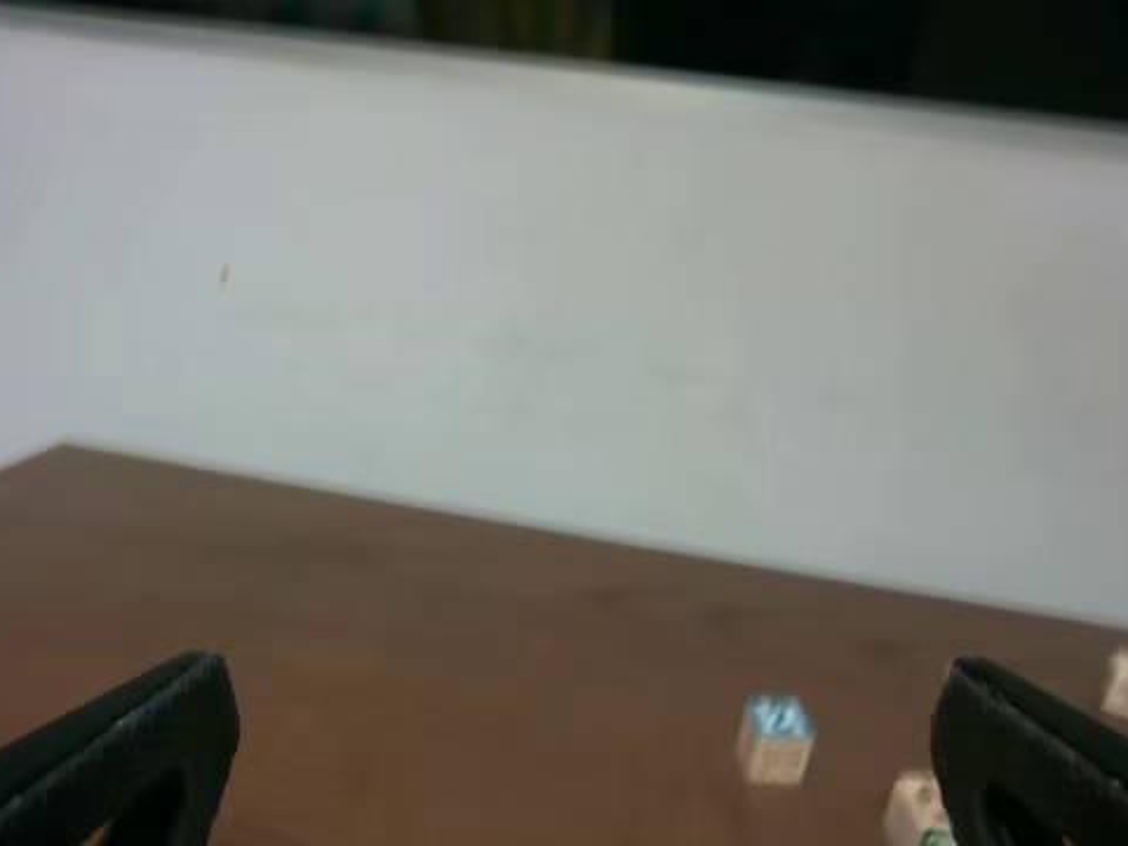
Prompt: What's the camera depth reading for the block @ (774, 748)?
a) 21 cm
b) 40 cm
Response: b

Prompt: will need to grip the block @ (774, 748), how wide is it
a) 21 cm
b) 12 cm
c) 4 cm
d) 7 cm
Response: c

